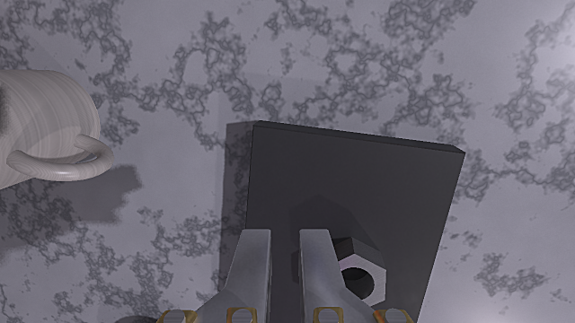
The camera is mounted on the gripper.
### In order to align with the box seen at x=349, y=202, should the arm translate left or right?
right

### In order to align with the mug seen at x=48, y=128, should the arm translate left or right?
left

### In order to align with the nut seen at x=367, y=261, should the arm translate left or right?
right

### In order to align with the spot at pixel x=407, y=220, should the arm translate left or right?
right

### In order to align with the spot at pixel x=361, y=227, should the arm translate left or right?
right

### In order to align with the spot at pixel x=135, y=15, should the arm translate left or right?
left

